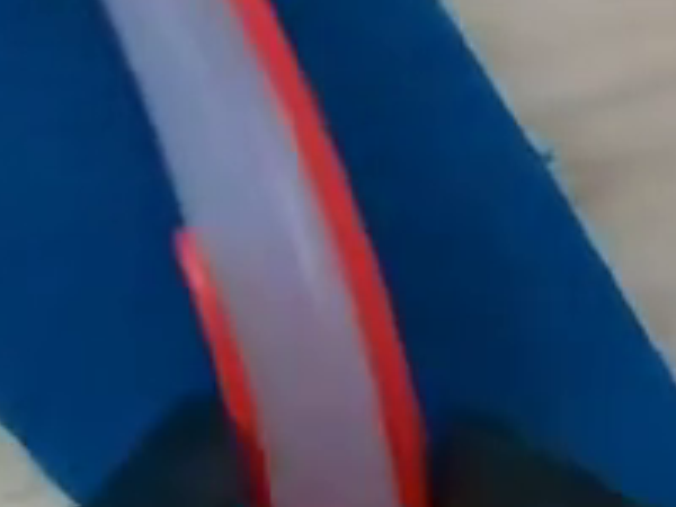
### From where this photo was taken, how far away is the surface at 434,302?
Depth: 126 millimeters.

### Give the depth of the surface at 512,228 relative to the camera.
About 126 millimeters.

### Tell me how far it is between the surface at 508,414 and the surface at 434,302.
Somewhere around 17 millimeters.

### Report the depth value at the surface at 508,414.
It's about 131 millimeters away.

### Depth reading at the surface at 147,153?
Close to 110 millimeters.

